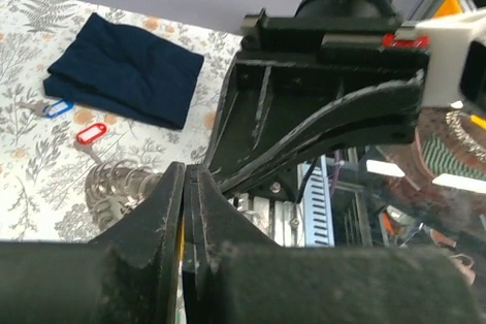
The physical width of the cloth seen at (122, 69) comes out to 8.5 in.
